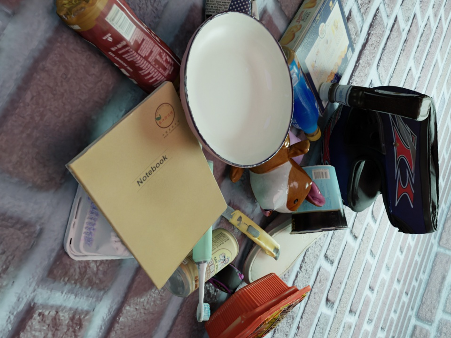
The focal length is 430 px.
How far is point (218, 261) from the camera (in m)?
0.61
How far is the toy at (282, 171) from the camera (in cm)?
69.3
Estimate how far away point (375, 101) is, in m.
0.75
